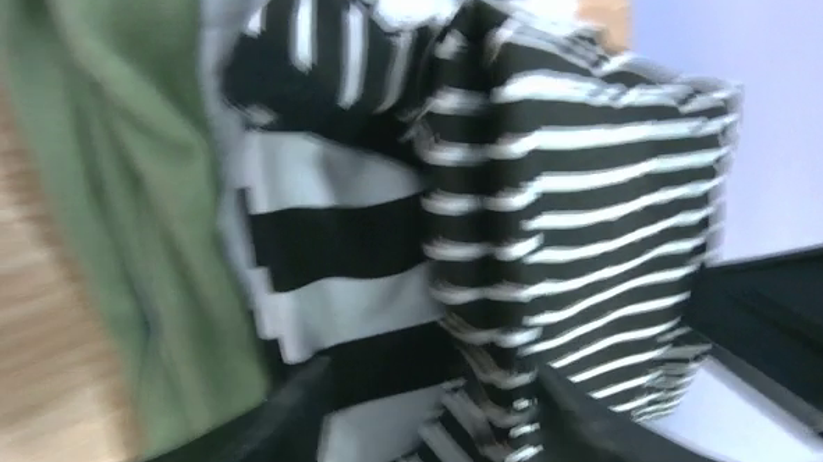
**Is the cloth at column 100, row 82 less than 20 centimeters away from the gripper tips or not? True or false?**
true

